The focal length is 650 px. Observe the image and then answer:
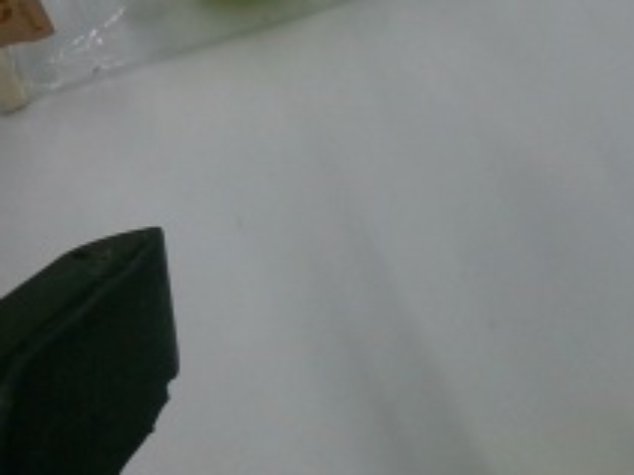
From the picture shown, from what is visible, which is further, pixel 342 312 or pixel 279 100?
pixel 279 100

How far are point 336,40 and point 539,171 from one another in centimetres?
9.3

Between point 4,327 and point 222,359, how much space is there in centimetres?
14.6

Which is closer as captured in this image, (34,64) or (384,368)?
(384,368)

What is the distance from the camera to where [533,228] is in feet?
0.72

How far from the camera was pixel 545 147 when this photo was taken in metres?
0.23

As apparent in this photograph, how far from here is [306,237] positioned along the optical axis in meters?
0.22

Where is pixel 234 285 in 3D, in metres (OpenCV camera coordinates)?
(-0.025, 0.015, 0.219)

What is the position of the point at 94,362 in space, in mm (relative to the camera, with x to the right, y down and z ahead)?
(-23, 13, 73)

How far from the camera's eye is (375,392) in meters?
0.20

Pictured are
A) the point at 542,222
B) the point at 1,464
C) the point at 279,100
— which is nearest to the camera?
the point at 1,464

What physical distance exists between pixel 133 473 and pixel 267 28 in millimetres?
160

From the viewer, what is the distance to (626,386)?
19.8cm

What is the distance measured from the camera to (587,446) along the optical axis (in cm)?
19.3

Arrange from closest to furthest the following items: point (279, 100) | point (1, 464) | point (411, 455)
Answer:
1. point (1, 464)
2. point (411, 455)
3. point (279, 100)

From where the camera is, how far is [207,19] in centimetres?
25.6

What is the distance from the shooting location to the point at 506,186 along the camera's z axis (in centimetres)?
22.4

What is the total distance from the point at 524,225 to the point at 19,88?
7.06 inches

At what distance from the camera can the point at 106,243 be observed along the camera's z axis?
0.09 meters

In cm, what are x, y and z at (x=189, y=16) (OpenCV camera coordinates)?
(-4.7, -8.5, 25.7)

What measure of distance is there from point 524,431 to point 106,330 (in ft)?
0.51
